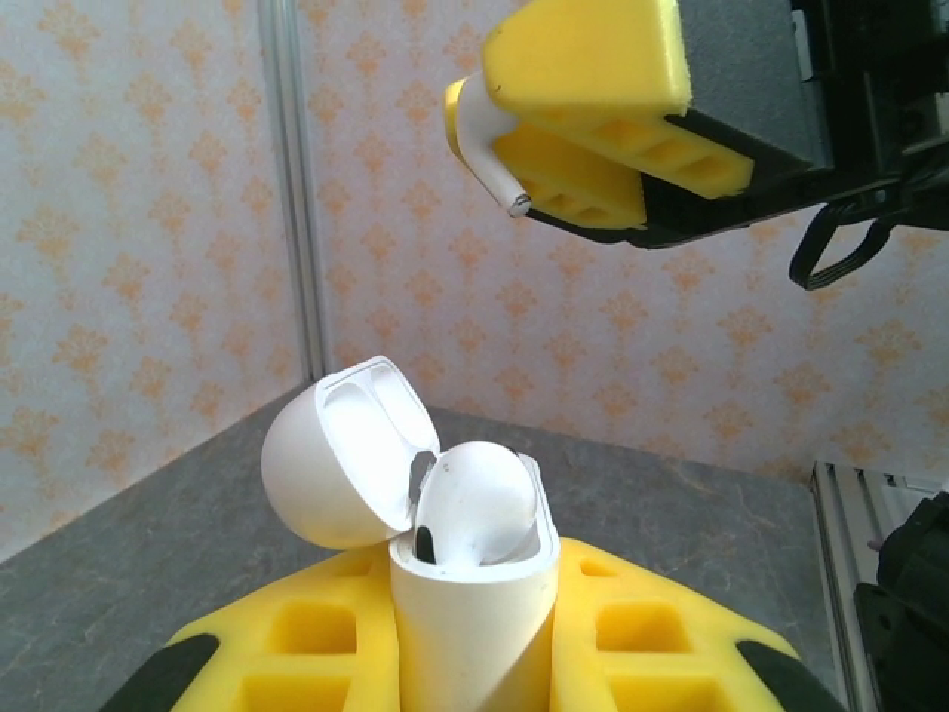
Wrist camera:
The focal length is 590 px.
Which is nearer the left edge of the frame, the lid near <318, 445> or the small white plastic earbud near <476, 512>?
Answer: the lid
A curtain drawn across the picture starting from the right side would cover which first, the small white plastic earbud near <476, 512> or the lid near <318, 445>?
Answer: the small white plastic earbud
